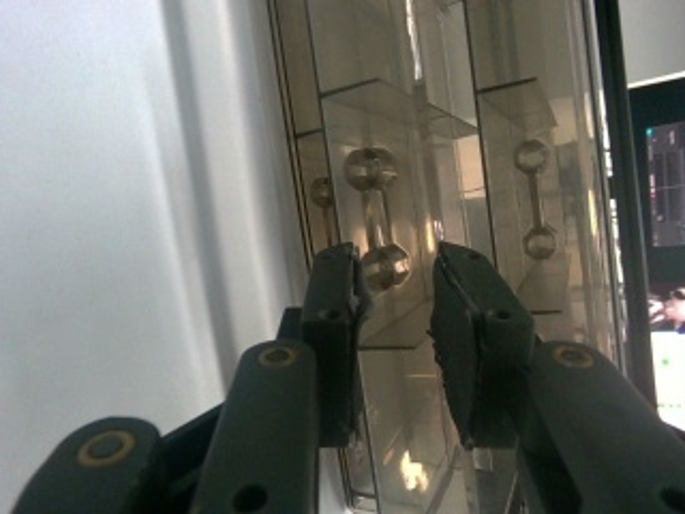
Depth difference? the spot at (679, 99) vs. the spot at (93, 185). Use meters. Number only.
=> 1.654
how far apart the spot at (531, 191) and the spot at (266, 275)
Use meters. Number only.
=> 0.090
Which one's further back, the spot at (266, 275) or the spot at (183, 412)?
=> spot at (266, 275)
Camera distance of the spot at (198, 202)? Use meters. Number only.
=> 0.139
